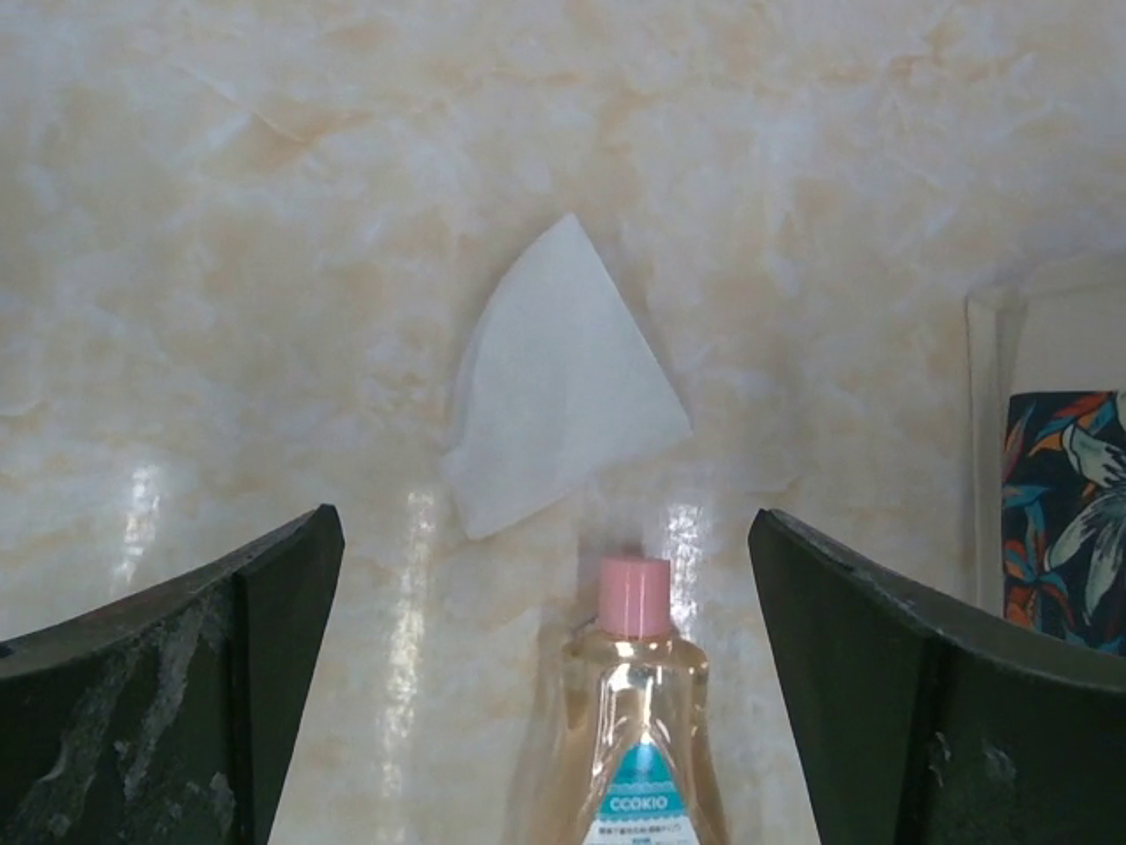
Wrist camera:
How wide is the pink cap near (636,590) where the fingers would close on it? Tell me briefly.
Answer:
The true width of the pink cap near (636,590) is 0.028 m.
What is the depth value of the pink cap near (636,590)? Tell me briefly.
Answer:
In camera coordinates, the pink cap near (636,590) has a depth of 0.284 m.
